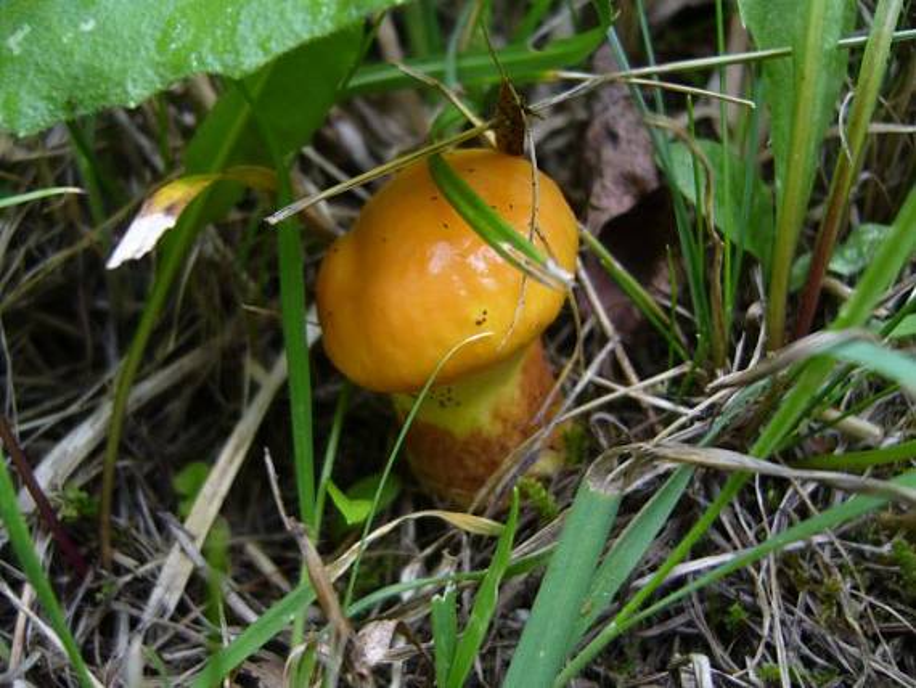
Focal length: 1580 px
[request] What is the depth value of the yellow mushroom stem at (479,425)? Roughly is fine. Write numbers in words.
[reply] Thirty centimetres
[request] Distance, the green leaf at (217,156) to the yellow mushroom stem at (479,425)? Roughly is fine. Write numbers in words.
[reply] Seven centimetres
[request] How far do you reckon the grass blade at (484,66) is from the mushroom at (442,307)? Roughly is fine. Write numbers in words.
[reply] Seven centimetres
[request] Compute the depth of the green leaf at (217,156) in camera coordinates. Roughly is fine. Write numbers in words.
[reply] Twenty-nine centimetres
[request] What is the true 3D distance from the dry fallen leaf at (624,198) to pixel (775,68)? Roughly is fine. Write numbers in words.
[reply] Six centimetres
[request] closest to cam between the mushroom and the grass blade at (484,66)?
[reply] The mushroom
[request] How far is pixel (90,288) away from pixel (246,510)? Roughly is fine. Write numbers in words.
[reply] Six centimetres
